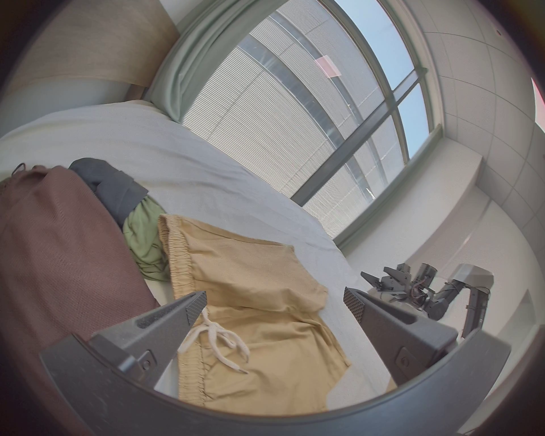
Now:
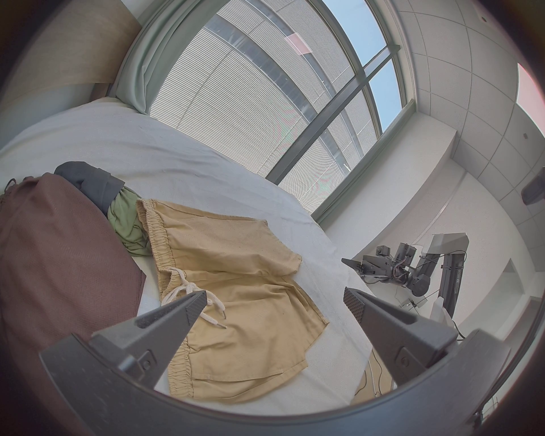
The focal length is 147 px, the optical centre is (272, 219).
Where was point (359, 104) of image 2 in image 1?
[385, 129]
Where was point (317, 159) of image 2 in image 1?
[340, 182]
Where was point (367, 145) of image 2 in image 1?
[391, 171]
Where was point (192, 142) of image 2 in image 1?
[221, 156]
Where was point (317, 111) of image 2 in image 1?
[343, 134]
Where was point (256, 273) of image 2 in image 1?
[284, 310]
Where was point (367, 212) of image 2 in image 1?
[390, 241]
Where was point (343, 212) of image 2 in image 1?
[366, 240]
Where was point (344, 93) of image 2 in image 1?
[373, 118]
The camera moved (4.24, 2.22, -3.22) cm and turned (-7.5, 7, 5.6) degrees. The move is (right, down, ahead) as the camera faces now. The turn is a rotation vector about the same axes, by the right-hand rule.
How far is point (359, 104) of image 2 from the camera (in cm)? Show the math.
In image 1: (385, 129)
Lens distortion: too large to triangulate
Depth ≈ 132.8 cm
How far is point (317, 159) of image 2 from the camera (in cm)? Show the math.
In image 1: (340, 182)
Lens distortion: small
Without the rotation = (340, 182) rotated by (7.5, -7, -5.6) degrees = (317, 157)
Parallax in y = 157 − 159 = -2 px, too small to triangulate
Depth ≈ 161.4 cm
